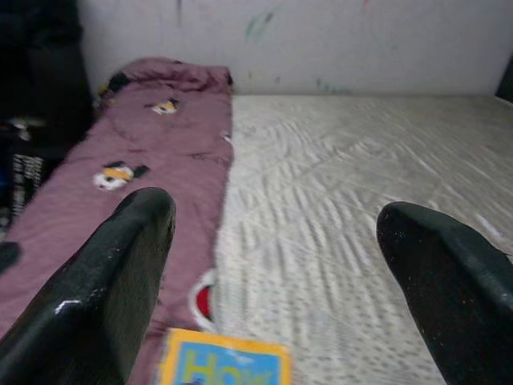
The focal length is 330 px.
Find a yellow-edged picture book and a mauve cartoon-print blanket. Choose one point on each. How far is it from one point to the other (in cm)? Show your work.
Yellow-edged picture book: at (198, 358), depth ≈ 41.5 cm
Mauve cartoon-print blanket: at (161, 134), depth ≈ 98.0 cm
Offset across the image ≈ 44.4 cm
Depth offset = 98.0 - 41.5 = 56.5 cm
Total distance = √(offset across the image² + depth offset²) = √(44.4² + 56.5²) = 71.9 cm
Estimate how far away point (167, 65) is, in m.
1.276
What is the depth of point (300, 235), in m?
0.658
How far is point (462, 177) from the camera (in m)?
0.873
